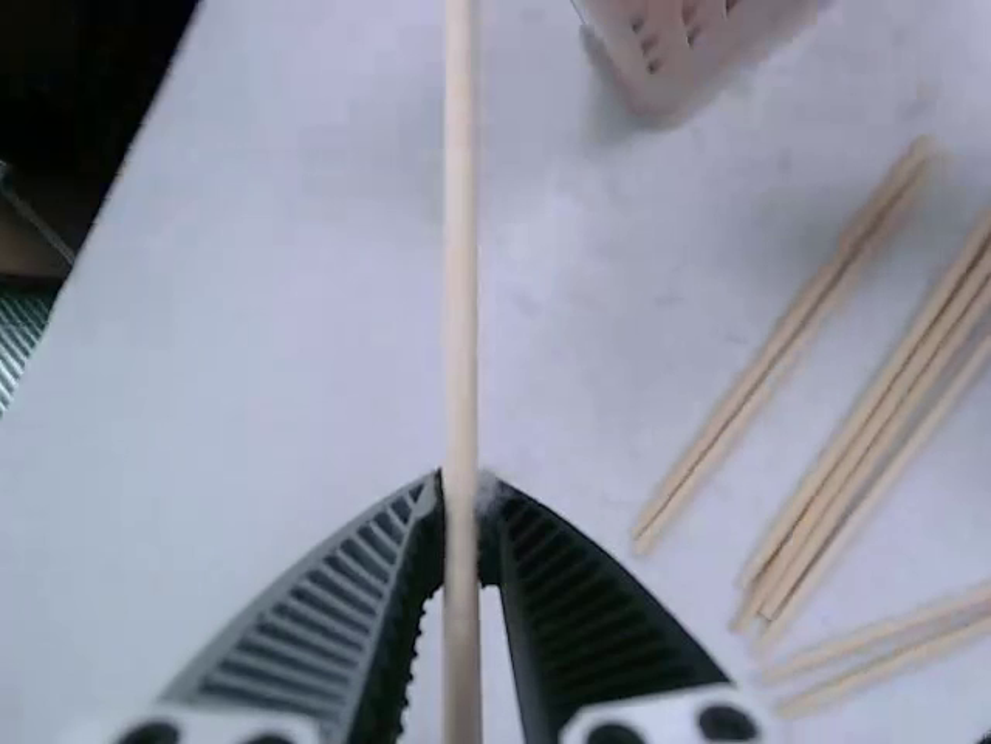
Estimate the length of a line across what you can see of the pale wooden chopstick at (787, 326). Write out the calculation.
Actual size ≈ 19.2 cm
Edge pixels: (633, 536), (927, 139)
Size in the image = √((927 − 633)² + (536 − 139)²) = 494 px
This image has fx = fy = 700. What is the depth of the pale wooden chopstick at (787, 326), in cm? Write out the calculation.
Distance from the camera = focal length × actual size / size in the image = 700 × 19.2 / 494 = 27.2 cm
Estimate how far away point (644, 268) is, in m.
0.302
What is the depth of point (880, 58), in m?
0.266
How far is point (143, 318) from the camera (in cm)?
42.0
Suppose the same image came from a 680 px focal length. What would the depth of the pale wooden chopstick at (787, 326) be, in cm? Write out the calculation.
Distance from the camera = focal length × actual size / size in the image = 680 × 19.2 / 494 = 26.4 cm
